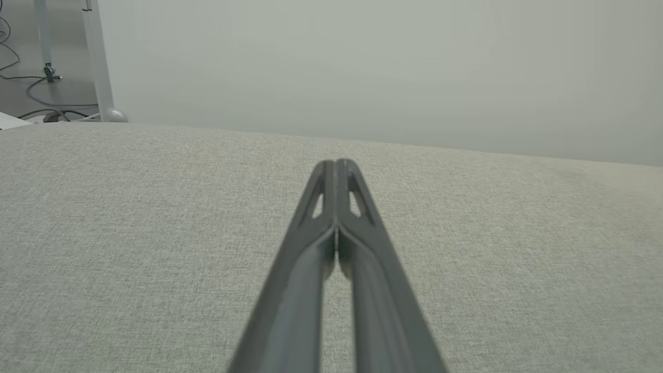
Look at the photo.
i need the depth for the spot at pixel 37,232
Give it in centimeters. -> about 24.7 centimeters
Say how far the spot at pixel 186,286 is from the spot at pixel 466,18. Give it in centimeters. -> about 49.9 centimeters
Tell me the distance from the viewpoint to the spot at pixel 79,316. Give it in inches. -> about 8.0 inches
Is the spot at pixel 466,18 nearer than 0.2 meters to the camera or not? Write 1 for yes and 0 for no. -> 0
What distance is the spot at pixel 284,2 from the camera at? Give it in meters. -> about 0.465 meters
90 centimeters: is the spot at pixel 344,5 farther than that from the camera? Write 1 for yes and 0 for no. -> 0
